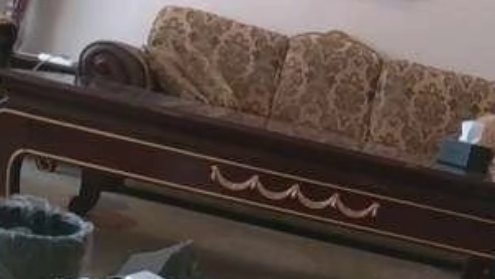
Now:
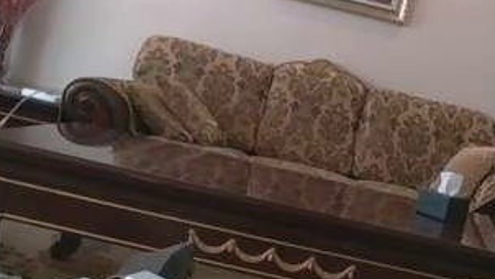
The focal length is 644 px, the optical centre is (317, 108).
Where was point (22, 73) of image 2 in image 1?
[37, 44]
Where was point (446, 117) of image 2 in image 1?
[462, 86]
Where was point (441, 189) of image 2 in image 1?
[463, 138]
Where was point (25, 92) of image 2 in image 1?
[42, 57]
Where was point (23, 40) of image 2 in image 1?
[38, 13]
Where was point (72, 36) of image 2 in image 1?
[87, 9]
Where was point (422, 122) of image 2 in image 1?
[437, 91]
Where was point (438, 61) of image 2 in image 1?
[453, 33]
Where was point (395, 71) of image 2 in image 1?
[410, 43]
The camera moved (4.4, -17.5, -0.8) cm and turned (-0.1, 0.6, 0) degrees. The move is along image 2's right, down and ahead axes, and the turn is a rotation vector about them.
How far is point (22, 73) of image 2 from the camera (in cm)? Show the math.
In image 1: (37, 44)
Lens distortion: small
With the camera's turn undone = (37, 44) rotated by (0.1, -0.6, 0) degrees = (29, 43)
Shift in y = 43 − 73 = -30 px
Pixels from centre = 43 − 108 = -65 px
Depth = (focal length × move down − pixels from centre × move ahead) ÷ shift = (644 × (-17.5) − (-65) × (-0.8)) ÷ (-30) = (-11270 − 52) ÷ (-30) = -11322 ÷ (-30) = 377.4 cm
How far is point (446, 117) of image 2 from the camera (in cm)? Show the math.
In image 1: (462, 86)
Lens distortion: small
With the camera's turn undone = (462, 86) rotated by (0.1, -0.6, 0) degrees = (455, 85)
Shift in y = 85 − 117 = -32 px
Pixels from centre = 85 − 108 = -23 px
Depth = (focal length × move down − pixels from centre × move ahead) ÷ shift = (644 × (-17.5) − (-23) × (-0.8)) ÷ (-32) = (-11270 − 18.4) ÷ (-32) = -11288.4 ÷ (-32) = 352.8 cm
